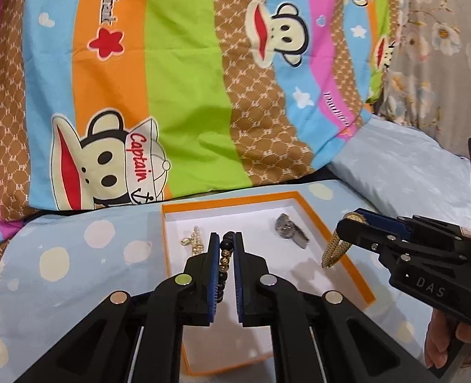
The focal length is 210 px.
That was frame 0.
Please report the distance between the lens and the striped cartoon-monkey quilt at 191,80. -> 0.335 m
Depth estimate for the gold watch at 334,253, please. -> 0.178 m
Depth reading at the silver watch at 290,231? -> 0.284 m
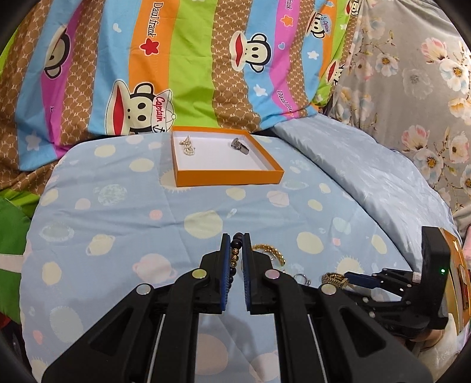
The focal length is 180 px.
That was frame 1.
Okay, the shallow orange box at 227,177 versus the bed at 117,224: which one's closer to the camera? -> the bed
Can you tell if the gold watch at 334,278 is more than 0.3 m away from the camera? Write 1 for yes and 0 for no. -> 0
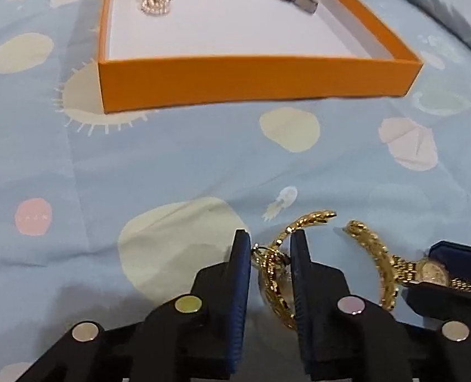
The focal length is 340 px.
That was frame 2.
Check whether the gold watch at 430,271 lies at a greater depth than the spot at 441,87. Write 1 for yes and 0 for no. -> 0
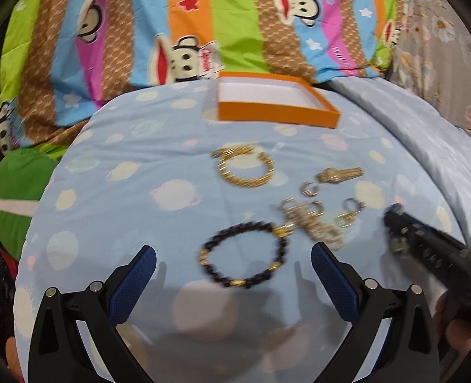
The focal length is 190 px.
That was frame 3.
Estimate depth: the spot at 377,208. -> 0.177 m
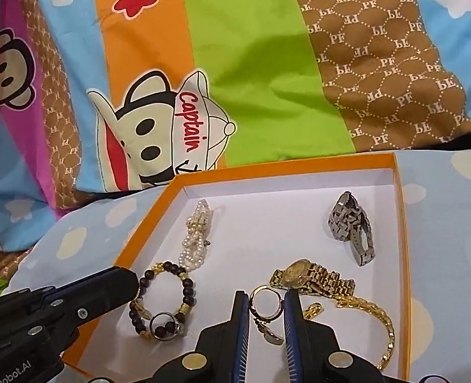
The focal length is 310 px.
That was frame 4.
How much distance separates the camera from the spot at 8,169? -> 0.500 m
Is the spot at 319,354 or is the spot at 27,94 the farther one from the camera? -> the spot at 27,94
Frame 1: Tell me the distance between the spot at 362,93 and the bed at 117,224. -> 1.383 m
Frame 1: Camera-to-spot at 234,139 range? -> 0.458 m
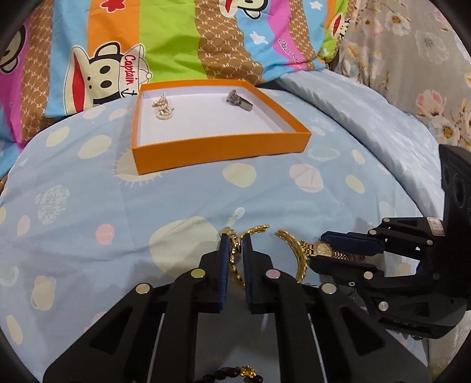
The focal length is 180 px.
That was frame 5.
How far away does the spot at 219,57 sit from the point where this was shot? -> 0.375 m
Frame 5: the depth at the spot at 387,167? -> 0.268 m
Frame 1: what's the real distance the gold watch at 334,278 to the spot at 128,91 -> 0.604 m
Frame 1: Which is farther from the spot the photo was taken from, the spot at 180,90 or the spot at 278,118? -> the spot at 278,118
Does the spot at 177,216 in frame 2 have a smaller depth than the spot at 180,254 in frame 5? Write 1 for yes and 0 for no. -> 0
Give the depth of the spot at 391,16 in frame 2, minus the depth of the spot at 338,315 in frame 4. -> 0.150 m
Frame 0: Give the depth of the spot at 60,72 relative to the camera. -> 0.206 m
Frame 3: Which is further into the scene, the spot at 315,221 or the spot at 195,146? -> the spot at 195,146
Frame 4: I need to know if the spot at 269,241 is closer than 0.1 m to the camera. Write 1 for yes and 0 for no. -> 0
